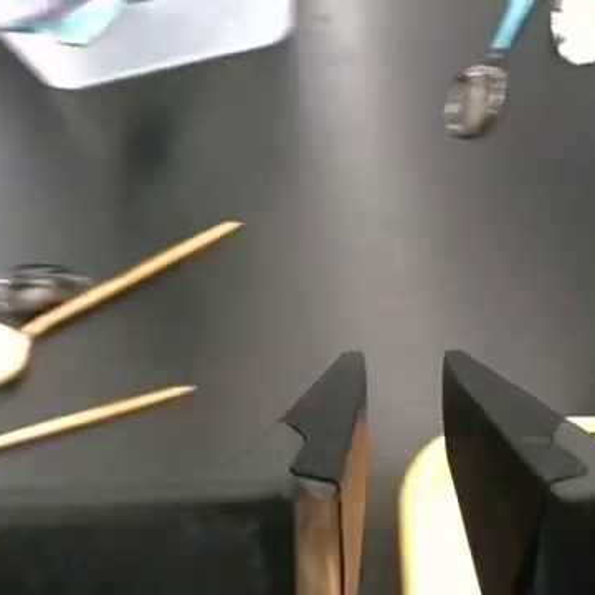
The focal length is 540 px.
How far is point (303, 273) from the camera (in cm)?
31.9
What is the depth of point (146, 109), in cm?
36.5
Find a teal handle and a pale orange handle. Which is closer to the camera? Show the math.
Teal handle: pixel (501, 40), depth ≈ 38.7 cm
Pale orange handle: pixel (189, 247), depth ≈ 32.6 cm
Compare the depths: 32.6 < 38.7
Closer to the camera: pale orange handle
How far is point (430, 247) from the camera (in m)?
0.33
